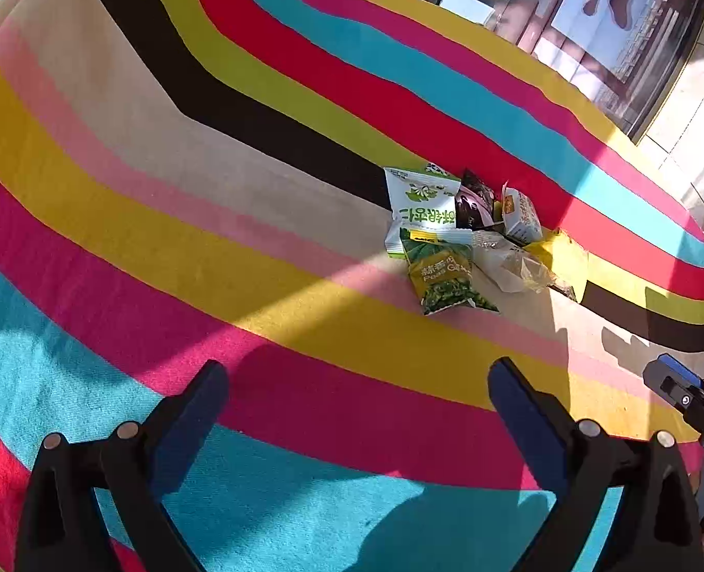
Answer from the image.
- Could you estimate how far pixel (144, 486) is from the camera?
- 48 mm
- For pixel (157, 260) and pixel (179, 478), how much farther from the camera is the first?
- 72 mm
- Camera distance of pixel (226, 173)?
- 189 mm
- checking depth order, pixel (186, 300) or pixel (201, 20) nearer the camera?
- Pixel (186, 300)
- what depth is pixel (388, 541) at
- 94 mm
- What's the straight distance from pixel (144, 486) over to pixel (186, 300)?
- 96 mm
